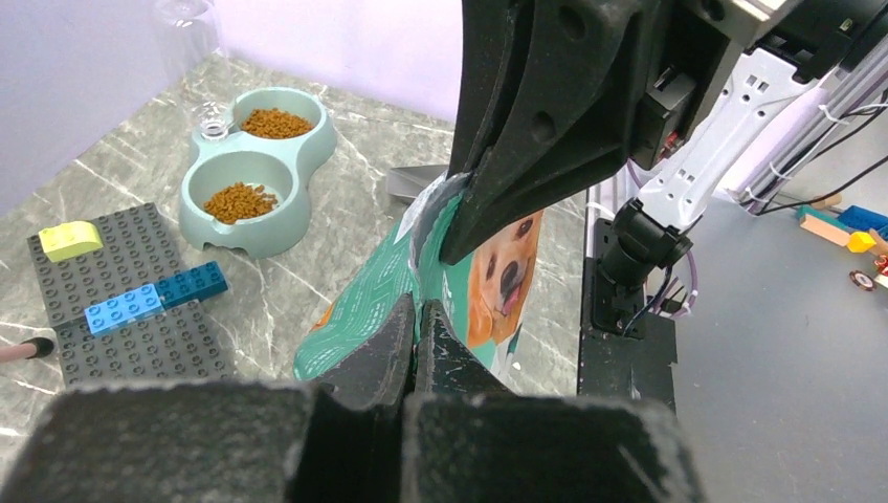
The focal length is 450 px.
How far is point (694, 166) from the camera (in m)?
0.448
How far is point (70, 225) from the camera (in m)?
0.489
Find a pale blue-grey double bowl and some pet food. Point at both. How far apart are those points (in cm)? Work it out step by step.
Pale blue-grey double bowl: pixel (250, 159), depth ≈ 59.8 cm
Pet food: pixel (272, 125), depth ≈ 65.4 cm
Gap in the image plane ≈ 6.3 cm
Depth gap = 65.4 - 59.8 = 5.6 cm
Distance = sqrt(gap in the image plane^2 + depth gap^2) = sqrt(6.3^2 + 5.6^2) = 8.4 cm
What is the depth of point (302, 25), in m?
0.773
